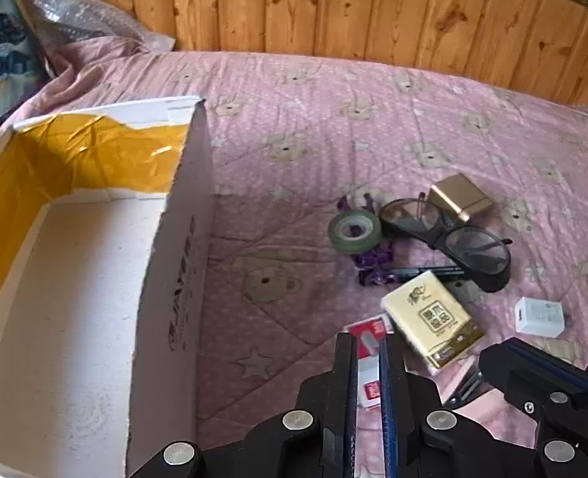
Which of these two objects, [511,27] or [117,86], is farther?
[117,86]

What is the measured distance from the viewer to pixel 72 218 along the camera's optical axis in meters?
0.387

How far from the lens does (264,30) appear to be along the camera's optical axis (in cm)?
58.2

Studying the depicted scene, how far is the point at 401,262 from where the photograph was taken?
1.101 ft

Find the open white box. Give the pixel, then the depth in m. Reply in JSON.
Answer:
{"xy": [57, 305], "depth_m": 0.329}

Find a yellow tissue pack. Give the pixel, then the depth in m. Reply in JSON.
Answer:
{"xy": [430, 324], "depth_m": 0.279}

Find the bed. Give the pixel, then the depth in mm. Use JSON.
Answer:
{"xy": [306, 119], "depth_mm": 482}

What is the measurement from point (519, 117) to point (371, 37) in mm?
275

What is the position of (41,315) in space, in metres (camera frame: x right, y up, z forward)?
(-0.267, -0.076, 0.322)

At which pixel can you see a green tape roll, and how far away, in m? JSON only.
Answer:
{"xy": [355, 231], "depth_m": 0.348}

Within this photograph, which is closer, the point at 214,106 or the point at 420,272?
the point at 420,272

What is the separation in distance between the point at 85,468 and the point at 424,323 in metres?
0.311

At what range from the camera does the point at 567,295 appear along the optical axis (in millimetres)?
297

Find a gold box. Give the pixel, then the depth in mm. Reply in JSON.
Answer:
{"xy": [462, 200], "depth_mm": 352}

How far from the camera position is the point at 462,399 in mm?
254

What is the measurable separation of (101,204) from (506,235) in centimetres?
44.6

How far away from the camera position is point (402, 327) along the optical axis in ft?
0.932

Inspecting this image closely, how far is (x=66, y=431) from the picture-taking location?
0.841 feet

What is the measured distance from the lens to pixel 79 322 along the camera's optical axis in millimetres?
320

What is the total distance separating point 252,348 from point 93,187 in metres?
0.254

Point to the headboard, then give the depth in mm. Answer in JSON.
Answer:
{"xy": [430, 7], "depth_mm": 480}

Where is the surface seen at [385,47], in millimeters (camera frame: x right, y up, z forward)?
(141, 320, 558)

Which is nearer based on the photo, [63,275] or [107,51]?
[63,275]
